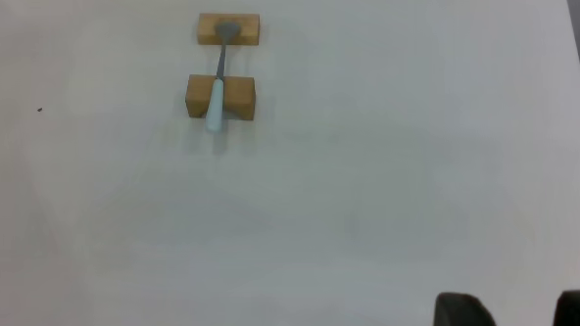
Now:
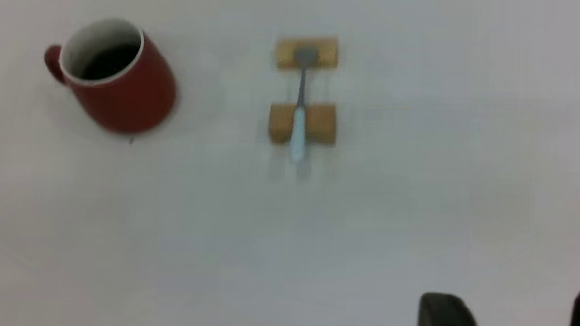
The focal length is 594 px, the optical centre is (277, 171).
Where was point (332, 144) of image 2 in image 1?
[251, 118]
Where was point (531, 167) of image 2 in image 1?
[440, 147]
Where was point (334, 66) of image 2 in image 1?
[255, 43]
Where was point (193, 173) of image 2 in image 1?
[104, 141]
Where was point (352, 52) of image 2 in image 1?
[273, 31]
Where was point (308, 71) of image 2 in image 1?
[228, 46]
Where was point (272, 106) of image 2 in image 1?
[191, 76]
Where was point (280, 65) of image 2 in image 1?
[201, 37]
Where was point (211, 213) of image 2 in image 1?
[120, 182]
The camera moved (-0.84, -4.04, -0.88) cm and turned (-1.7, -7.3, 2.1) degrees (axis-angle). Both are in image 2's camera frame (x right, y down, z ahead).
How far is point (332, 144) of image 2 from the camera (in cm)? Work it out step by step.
Same point in image 1: (251, 118)
Lens distortion: small
Without the rotation = (251, 118) rotated by (1.7, 7.3, -2.1) degrees = (325, 100)
Disparity in y = 100 - 144 = -44 px
Pixels from centre = 100 - 171 = -71 px
Depth = (focal length * move down - pixels from centre * move ahead) / disparity = (594 * (-4.04) - (-71) * (-0.88)) / (-44) = (-2399.76 - 62.48) / (-44) = -2462.24 / (-44) = 56.0 cm
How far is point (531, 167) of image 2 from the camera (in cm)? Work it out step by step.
Same point in image 1: (440, 147)
Lens distortion: small
Without the rotation = (440, 147) rotated by (1.7, 7.3, -2.1) degrees = (524, 120)
Disparity in y = 120 - 167 = -47 px
Pixels from centre = 120 - 171 = -51 px
Depth = (focal length * move down - pixels from centre * move ahead) / disparity = (594 * (-4.04) - (-51) * (-0.88)) / (-47) = (-2399.76 - 44.88) / (-47) = -2444.64 / (-47) = 52.0 cm
